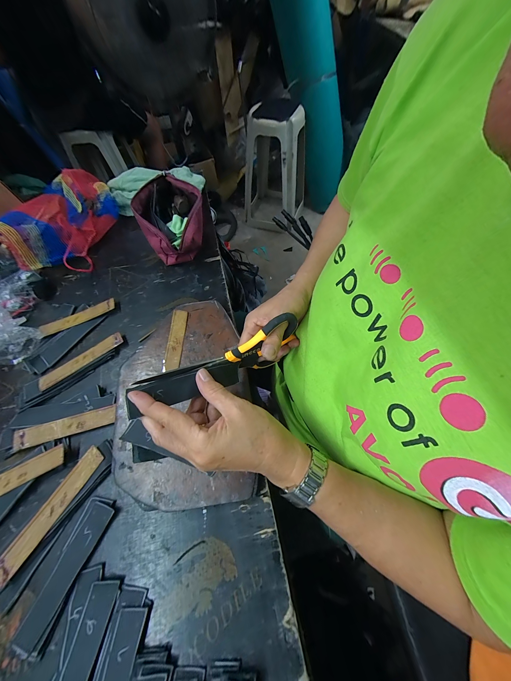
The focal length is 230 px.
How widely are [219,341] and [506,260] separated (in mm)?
291

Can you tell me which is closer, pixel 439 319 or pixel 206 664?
pixel 439 319

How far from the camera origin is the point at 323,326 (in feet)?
0.80

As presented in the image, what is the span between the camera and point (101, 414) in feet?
1.02

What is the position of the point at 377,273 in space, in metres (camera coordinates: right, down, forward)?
(0.099, -0.055, 0.192)

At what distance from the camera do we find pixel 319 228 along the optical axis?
36.2cm

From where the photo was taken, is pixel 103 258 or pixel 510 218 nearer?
pixel 510 218

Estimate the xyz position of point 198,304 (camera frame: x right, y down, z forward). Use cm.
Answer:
(-9.1, -5.7, 37.6)

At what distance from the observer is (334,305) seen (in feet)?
0.75

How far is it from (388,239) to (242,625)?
0.37m

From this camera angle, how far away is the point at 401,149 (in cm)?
17.2

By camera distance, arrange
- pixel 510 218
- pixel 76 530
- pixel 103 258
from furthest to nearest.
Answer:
pixel 103 258, pixel 76 530, pixel 510 218

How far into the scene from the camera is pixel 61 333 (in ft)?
1.23

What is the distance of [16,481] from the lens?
274mm

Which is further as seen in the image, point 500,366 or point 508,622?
point 508,622

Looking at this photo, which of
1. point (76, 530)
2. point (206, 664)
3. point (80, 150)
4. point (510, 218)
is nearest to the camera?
point (510, 218)

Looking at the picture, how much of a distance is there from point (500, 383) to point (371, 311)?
0.312ft

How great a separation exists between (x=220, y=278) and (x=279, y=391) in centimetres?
22.4

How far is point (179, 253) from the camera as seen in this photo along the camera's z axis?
42.4 centimetres

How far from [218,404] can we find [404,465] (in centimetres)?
16.0

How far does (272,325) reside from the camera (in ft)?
0.85

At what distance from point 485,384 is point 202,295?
37.0cm

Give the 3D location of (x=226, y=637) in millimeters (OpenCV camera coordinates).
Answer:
(-27, 275, 217)
